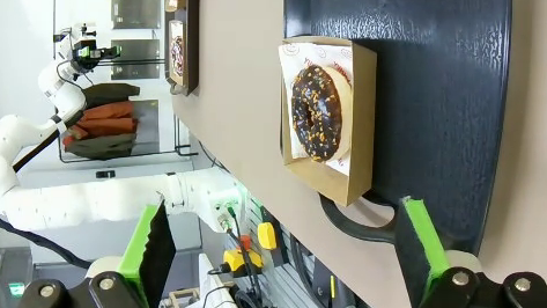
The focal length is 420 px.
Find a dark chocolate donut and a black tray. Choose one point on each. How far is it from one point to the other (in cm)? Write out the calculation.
Dark chocolate donut: pixel (315, 97), depth ≈ 39.3 cm
Black tray: pixel (438, 30), depth ≈ 29.1 cm
Offset across the image ≈ 9.7 cm
Depth offset = 39.3 - 29.1 = 10.2 cm
Total distance = sqrt(offset across the image^2 + depth offset^2) = sqrt(9.7^2 + 10.2^2) = 14.1 cm
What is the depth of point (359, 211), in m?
0.390
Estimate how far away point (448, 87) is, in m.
0.286
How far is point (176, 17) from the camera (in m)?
1.025
